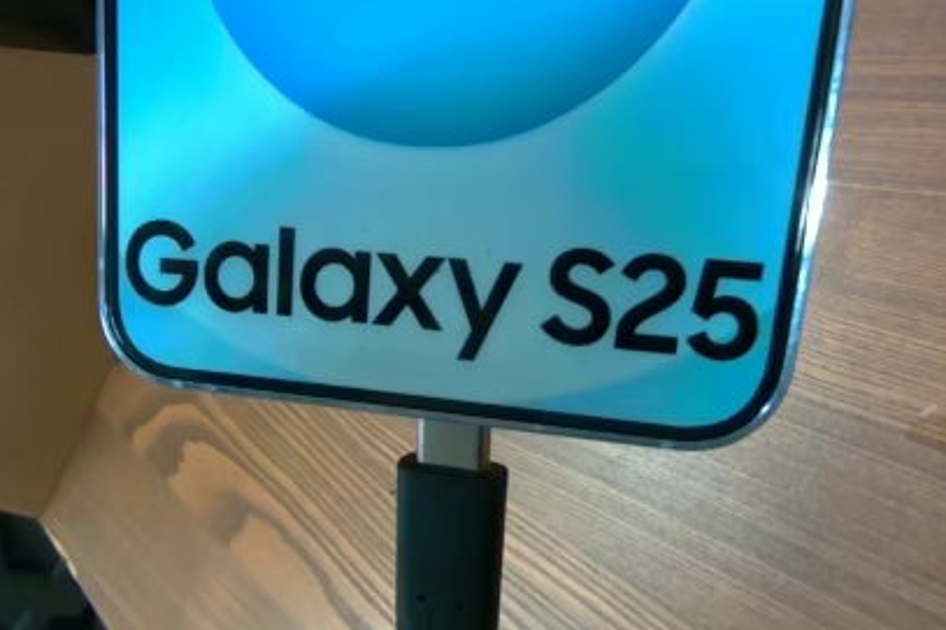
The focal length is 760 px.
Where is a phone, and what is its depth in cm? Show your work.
Position in the image: (454, 208)
Edge pixels: (101, 223), (817, 223)
Size in the image = 817 - 101 = 716 px
Actual size ≈ 6.6 cm
Depth = focal length × actual size / size in the image = 760 × 6.6 / 716 = 7.0 cm
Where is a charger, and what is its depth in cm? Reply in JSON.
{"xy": [452, 556], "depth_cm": 8.8}
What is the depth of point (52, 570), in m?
1.81
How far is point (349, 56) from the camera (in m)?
0.07
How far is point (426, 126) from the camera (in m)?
0.07
